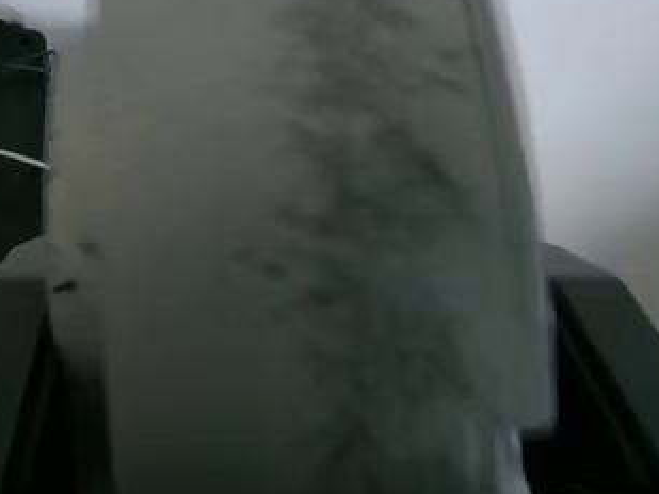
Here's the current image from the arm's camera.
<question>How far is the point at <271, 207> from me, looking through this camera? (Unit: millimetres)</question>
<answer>around 61 mm</answer>
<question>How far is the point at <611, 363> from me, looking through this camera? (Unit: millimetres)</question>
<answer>around 69 mm</answer>
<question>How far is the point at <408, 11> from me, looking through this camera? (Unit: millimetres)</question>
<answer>around 68 mm</answer>
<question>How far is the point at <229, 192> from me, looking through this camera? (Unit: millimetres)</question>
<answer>around 61 mm</answer>
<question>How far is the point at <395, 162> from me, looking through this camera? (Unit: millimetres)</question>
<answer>around 63 mm</answer>
